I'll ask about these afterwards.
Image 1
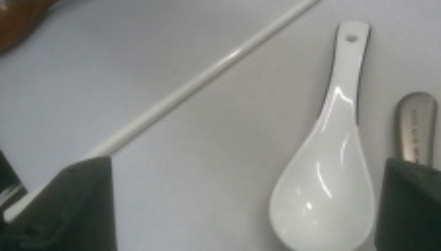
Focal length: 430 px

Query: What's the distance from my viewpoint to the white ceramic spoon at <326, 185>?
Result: 0.190 meters
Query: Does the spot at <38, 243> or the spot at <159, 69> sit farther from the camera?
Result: the spot at <159, 69>
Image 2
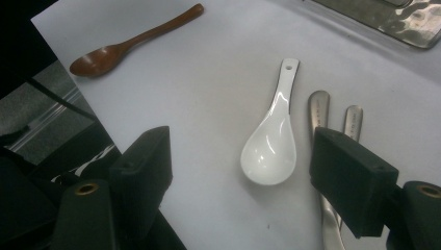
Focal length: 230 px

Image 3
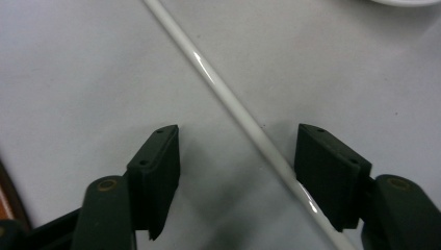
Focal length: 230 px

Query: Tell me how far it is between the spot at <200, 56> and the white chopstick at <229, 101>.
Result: 0.025 meters
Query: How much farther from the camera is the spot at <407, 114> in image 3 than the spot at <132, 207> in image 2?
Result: 0.041 meters
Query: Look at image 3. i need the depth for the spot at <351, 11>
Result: 0.109 meters
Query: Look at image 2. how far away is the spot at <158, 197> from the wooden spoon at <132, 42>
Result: 0.257 meters
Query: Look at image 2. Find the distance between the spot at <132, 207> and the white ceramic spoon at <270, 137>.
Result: 0.147 meters
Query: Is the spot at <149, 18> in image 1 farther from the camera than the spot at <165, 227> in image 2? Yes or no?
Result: yes
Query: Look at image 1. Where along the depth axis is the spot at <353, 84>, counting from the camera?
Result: 0.214 meters
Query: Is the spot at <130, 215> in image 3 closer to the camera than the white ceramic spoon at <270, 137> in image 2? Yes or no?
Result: yes
